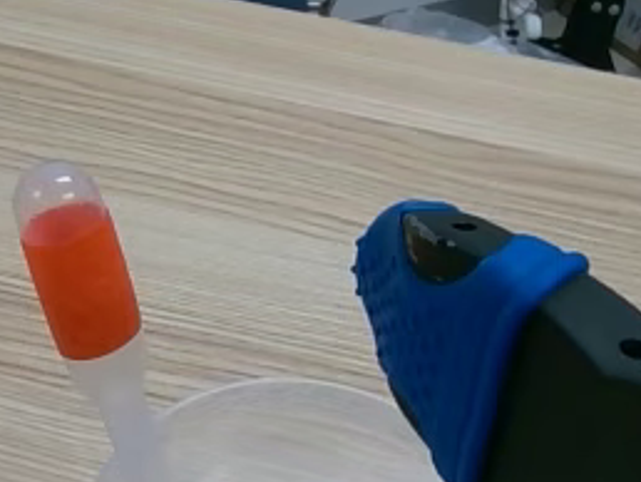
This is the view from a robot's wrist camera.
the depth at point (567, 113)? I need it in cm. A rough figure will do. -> approximately 43 centimeters
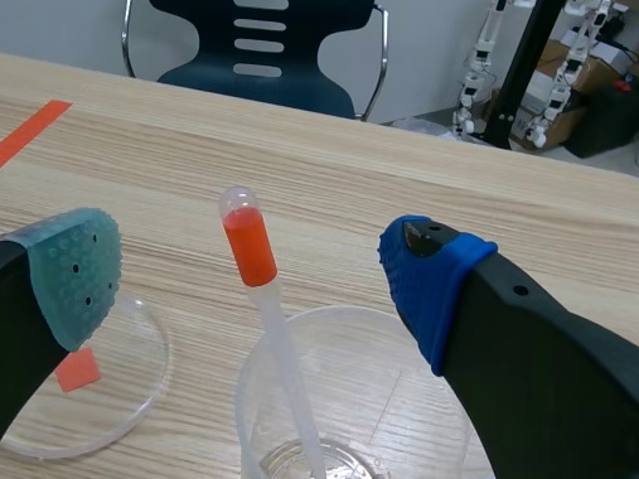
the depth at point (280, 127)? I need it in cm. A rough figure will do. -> approximately 42 centimeters
